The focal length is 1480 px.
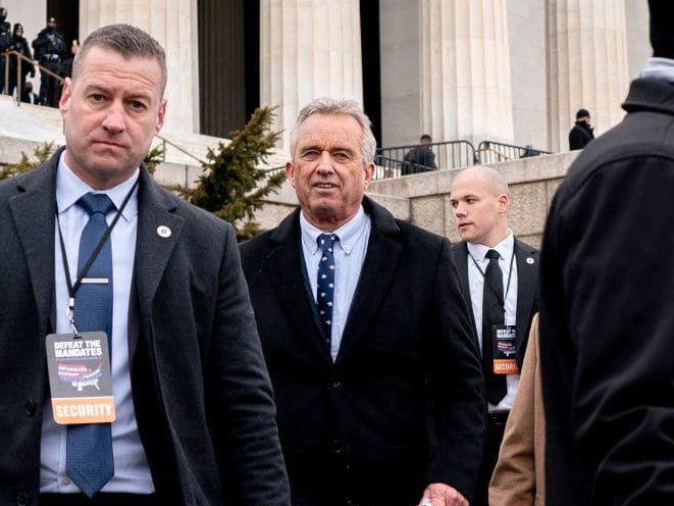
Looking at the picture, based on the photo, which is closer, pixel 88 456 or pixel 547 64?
pixel 88 456

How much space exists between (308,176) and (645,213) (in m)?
3.82

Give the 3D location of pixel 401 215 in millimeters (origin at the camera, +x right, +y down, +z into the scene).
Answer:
(983, -569, 22608)

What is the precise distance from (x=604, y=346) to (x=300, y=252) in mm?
3838

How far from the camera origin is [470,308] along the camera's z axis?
26.2 ft

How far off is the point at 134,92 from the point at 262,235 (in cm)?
218

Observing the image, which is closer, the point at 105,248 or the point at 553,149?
the point at 105,248

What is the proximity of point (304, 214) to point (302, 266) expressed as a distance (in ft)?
0.89

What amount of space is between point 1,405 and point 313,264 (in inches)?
96.4

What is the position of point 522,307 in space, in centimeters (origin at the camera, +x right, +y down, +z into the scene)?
(101, 30, 805)

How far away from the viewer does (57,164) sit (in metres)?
4.42

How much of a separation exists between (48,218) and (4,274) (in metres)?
0.22

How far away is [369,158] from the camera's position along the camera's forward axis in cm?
647

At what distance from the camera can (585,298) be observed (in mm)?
2533

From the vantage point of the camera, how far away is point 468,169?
28.8ft

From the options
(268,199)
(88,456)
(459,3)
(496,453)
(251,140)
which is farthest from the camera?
(459,3)

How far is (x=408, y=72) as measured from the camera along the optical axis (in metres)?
35.6

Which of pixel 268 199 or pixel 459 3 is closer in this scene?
pixel 268 199

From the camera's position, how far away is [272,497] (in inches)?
169

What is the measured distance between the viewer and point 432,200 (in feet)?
74.7

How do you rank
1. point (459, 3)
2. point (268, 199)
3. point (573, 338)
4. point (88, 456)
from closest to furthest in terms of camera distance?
point (573, 338) < point (88, 456) < point (268, 199) < point (459, 3)

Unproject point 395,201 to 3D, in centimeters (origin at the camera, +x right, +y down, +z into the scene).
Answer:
(89, -79, 2262)

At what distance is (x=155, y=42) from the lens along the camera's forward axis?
14.8 ft
